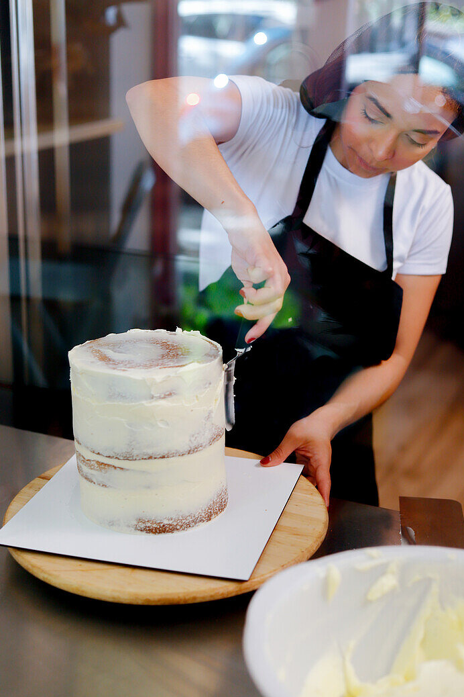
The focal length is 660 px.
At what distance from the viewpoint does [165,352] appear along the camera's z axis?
762 mm

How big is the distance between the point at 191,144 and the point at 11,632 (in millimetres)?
636

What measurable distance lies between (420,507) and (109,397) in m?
0.44

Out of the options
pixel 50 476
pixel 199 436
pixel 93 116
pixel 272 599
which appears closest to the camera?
pixel 272 599

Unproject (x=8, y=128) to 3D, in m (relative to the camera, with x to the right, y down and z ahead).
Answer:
(-0.42, -0.41, 1.23)

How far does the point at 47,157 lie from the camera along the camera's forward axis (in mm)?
1198

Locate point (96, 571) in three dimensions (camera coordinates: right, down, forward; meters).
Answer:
(-0.13, 0.22, 0.66)

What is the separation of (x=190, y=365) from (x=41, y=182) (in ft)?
2.31

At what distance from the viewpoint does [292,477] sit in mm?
837

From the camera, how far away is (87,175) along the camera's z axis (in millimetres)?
1137

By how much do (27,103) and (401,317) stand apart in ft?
2.61

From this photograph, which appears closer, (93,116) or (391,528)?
(391,528)

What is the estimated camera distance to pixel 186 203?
962 millimetres

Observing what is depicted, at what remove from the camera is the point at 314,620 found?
52cm

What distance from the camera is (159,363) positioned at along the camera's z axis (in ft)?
2.34

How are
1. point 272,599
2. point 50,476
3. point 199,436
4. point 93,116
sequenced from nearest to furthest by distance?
point 272,599, point 199,436, point 50,476, point 93,116

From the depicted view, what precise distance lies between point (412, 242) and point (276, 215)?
0.60 ft

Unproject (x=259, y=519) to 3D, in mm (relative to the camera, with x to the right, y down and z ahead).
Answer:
(31, 191, 739)

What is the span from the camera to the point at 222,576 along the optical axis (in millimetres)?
638

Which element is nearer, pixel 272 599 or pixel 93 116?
pixel 272 599

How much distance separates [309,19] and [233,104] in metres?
0.14

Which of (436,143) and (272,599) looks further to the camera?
(436,143)

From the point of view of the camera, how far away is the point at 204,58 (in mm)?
910
